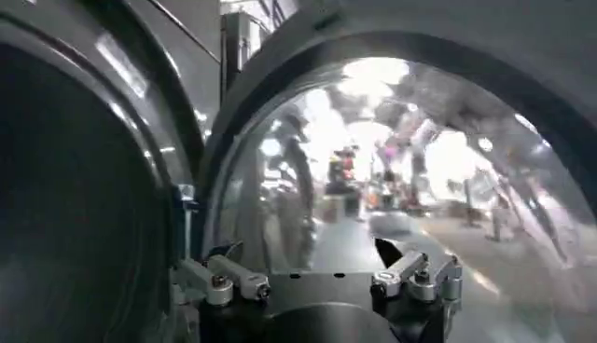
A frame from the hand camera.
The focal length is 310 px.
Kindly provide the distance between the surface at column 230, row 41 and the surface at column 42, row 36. Around 414mm
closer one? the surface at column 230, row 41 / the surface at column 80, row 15 The surface at column 80, row 15
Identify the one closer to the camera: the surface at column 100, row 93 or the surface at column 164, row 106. The surface at column 100, row 93
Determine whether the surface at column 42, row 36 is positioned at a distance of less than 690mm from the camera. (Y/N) Y
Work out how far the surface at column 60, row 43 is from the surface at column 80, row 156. Around 110mm
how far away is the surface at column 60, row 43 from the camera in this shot Around 297mm
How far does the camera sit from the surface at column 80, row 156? Around 318mm
